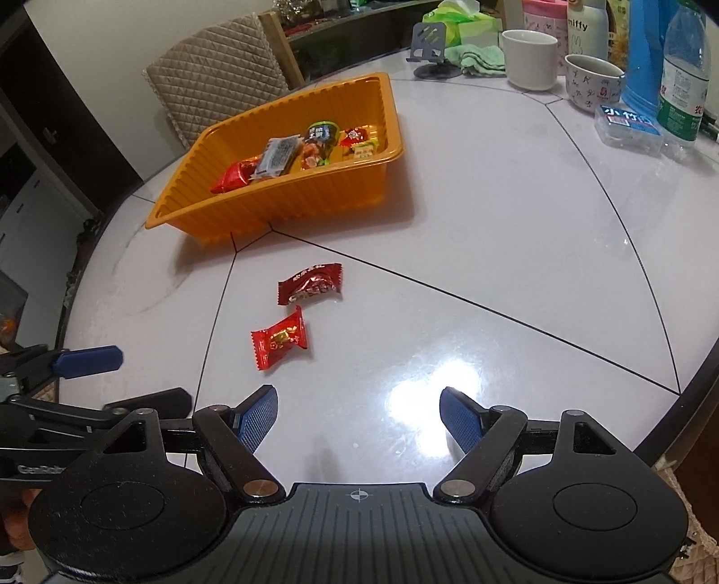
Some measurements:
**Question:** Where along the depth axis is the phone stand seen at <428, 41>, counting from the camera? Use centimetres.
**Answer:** 40.0

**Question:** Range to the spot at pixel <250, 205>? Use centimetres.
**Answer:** 30.2

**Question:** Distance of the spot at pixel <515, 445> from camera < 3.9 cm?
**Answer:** No.

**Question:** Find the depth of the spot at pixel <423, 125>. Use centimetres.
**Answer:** 37.3

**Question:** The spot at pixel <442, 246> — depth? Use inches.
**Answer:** 10.6

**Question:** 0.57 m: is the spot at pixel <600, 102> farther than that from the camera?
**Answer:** No.

